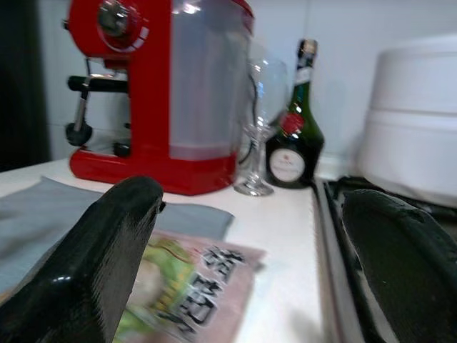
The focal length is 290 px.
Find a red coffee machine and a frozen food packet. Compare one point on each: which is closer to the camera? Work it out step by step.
Red coffee machine: pixel (180, 50), depth ≈ 37.8 cm
Frozen food packet: pixel (193, 287), depth ≈ 18.5 cm
Depths: 18.5 < 37.8
Closer: frozen food packet
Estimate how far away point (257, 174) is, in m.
0.472
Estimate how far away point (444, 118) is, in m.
0.295
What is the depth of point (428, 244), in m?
0.065
